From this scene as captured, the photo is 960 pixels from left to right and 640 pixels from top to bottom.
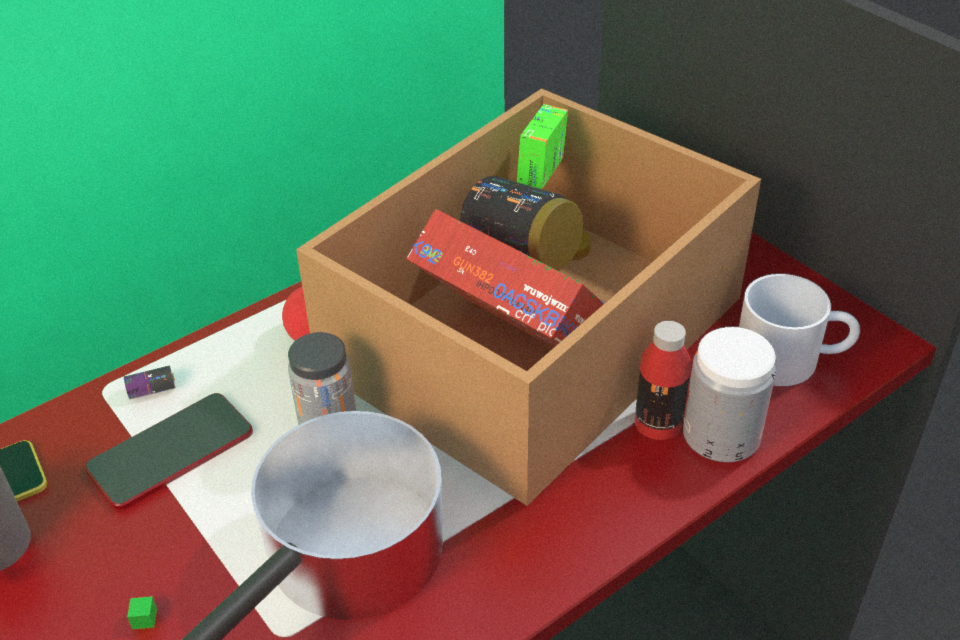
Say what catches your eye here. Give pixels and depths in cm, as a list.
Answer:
- jar (525,219): 121.4 cm
- mug (793,310): 125.9 cm

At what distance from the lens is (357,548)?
1069mm

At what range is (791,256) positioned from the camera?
4.556 ft

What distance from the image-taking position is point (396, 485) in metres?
1.125

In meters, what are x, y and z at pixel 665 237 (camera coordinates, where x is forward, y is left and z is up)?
(1.342, -0.220, 0.098)

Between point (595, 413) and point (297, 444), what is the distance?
0.980 feet

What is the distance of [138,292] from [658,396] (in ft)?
2.528

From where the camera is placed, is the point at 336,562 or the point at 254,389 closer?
the point at 336,562

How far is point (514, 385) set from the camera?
1.010m

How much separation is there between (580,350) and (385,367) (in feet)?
0.706

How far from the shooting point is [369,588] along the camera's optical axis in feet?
3.238

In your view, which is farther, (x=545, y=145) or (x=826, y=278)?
(x=826, y=278)

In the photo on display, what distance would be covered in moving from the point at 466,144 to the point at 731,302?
0.357m

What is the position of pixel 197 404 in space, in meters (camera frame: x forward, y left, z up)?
(1.207, 0.302, -0.090)

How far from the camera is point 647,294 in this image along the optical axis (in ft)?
3.650

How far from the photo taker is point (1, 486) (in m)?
1.028

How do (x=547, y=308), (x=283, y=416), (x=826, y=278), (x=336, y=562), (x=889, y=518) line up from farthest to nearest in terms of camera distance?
(x=889, y=518) → (x=826, y=278) → (x=283, y=416) → (x=547, y=308) → (x=336, y=562)

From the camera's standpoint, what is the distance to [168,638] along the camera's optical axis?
39.65 inches
